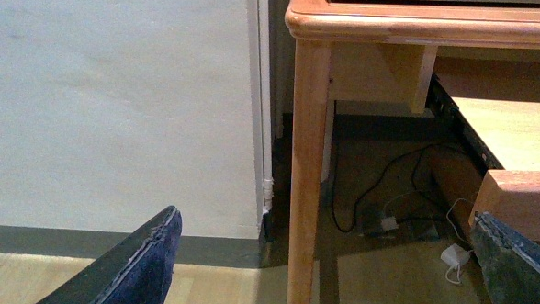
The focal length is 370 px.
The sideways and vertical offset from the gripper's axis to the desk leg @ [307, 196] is 1 cm to the right and 23 cm down.
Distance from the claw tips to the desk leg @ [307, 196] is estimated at 38 cm.
